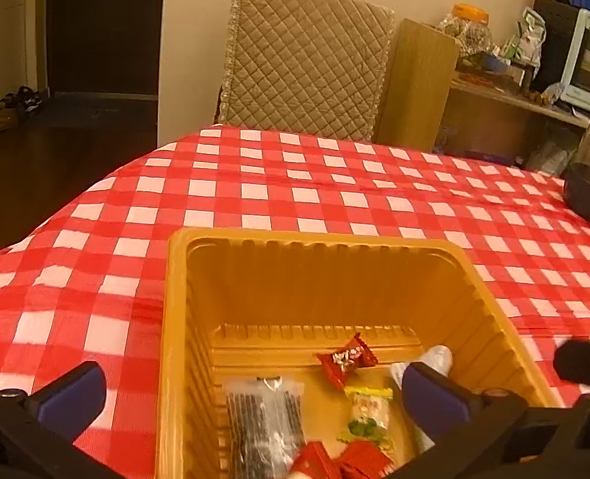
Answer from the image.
Q1. Camera distance of the spot at pixel (x=488, y=0)? Tell me briefly.
A1. Depth: 50.0 inches.

Q2. The spot at pixel (x=61, y=372) is how far from the camera? Tell me briefly.
A2. 10.0 inches from the camera.

Q3. What's the difference between how far the spot at pixel (x=61, y=173) is and how far the spot at pixel (x=359, y=312) is from the camera? Tell me briefly.
A3. About 63.8 inches further away.

Q4. For the log: distance between the spot at pixel (x=488, y=0) and the spot at pixel (x=30, y=330)? Tell me briefly.
A4. Looks like 61.5 inches.

Q5. Report the point-to-point distance between the spot at pixel (x=265, y=400) and the spot at pixel (x=61, y=372). Tell me briefly.
A5. Somewhere around 5.2 inches.

Q6. In this picture, how far from the camera is the spot at pixel (x=30, y=330)? Answer in a sentence.
A6. That's 10.8 inches.

Q7. Camera distance of the spot at pixel (x=265, y=400)? Answer in a sentence.
A7. Its depth is about 9.7 inches.

Q8. Is the spot at pixel (x=481, y=136) out past 30 inches from the camera? Yes or no?
A8. Yes.

